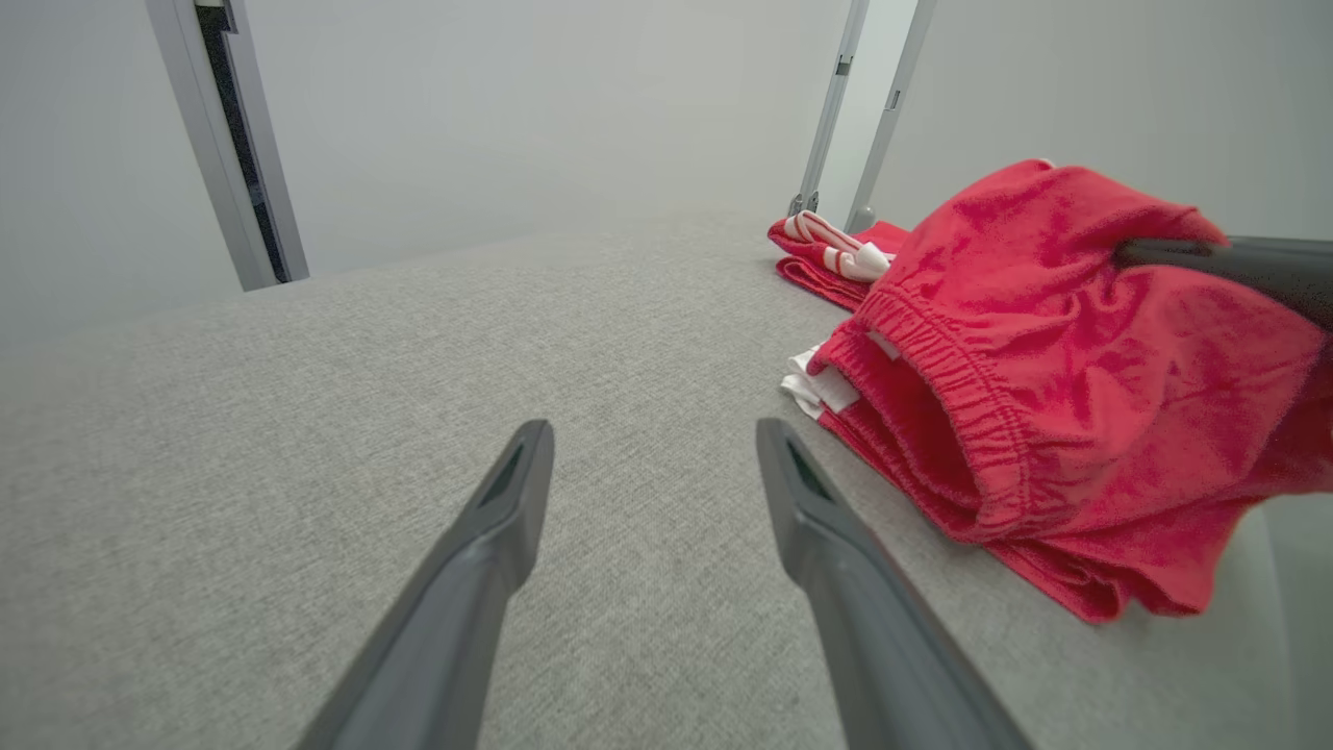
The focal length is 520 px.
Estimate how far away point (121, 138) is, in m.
0.359
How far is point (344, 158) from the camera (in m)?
0.482
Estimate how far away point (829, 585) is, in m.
0.071
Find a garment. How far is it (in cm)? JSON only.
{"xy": [1041, 344], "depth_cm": 17.4}
